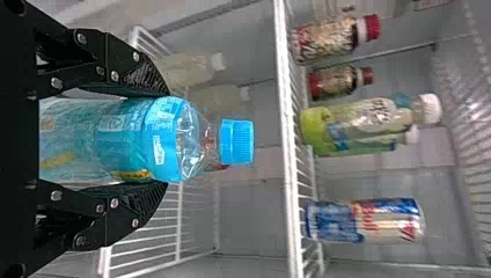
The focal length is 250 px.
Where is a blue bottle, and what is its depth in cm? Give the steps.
Location: (133, 139)
Opposite edges: (146, 99), (147, 179)
Size in the image = √((147 - 146)² + (179 - 99)²) = 80 px
Actual size ≈ 5.2 cm
Distance = focal length · actual size / size in the image = 250 · 5.2 / 80 = 16.2 cm
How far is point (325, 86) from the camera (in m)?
0.520
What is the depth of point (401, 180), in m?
0.555
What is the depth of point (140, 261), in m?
0.424
